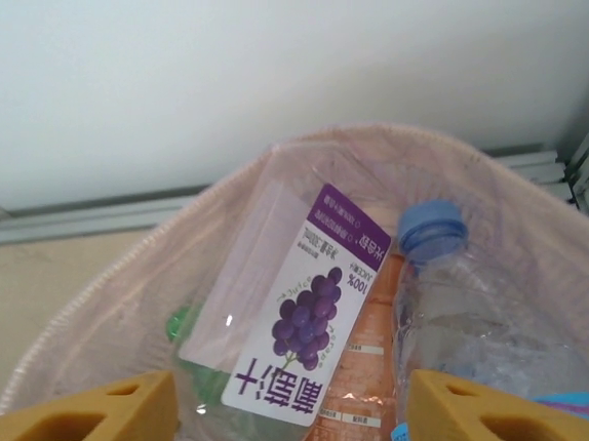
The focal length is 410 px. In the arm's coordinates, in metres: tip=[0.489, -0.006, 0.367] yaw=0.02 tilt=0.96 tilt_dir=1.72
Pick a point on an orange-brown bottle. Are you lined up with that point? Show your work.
Orange-brown bottle: pixel (358, 410)
Where the gripper would land if it went straight down: (333, 420)
Offset right in the image ≈ 0.011 m
Offset up in the image ≈ 0.004 m
Image right, in the arm's axes = (cos(yaw), sin(yaw)) = (cos(0.02), sin(0.02)) = (1.000, 0.020)
Image up, in the arm's axes = (-sin(yaw), cos(yaw)) = (-0.020, 1.000)
Move = offset right × image right + offset up × image up = 0.011 × (1.000, 0.020) + 0.004 × (-0.020, 1.000) = (0.011, 0.004) m
New position = tip + move = (0.489, -0.006) + (0.011, 0.004) = (0.500, -0.002) m
Distance to move = √(0.011² + 0.004²) = 0.012 m
Lined up (within 0.02 m)? 0.012 < 0.02, so yes
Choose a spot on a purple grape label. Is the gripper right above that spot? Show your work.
Purple grape label: pixel (297, 338)
Where the gripper would land if it went straight down: (333, 420)
Offset right in the image ≈ -0.011 m
Offset up in the image ≈ 0.029 m
Image right, in the arm's axes = (cos(yaw), sin(yaw)) = (cos(0.02), sin(0.02)) = (1.000, 0.020)
Image up, in the arm's axes = (-sin(yaw), cos(yaw)) = (-0.020, 1.000)
Move = offset right × image right + offset up × image up = -0.011 × (1.000, 0.020) + 0.029 × (-0.020, 1.000) = (-0.012, 0.029) m
New position = tip + move = (0.489, -0.006) + (-0.012, 0.029) = (0.477, 0.023) m
Distance to move = √((-0.012)² + 0.029²) = 0.031 m
Lined up (within 0.02 m)? 0.031 ≥ 0.02, so no
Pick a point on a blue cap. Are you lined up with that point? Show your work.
Blue cap: pixel (433, 228)
Where the gripper would land if it went straight down: (333, 420)
Offset right in the image ≈ 0.052 m
Offset up in the image ≈ 0.080 m
Image right, in the arm's axes = (cos(yaw), sin(yaw)) = (cos(0.02), sin(0.02)) = (1.000, 0.020)
Image up, in the arm's axes = (-sin(yaw), cos(yaw)) = (-0.020, 1.000)
Move = offset right × image right + offset up × image up = 0.052 × (1.000, 0.020) + 0.080 × (-0.020, 1.000) = (0.050, 0.081) m
New position = tip + move = (0.489, -0.006) + (0.050, 0.081) = (0.539, 0.075) m
Distance to move = √(0.050² + 0.081²) = 0.095 m
Lined up (within 0.02 m)? 0.095 ≥ 0.02, so no
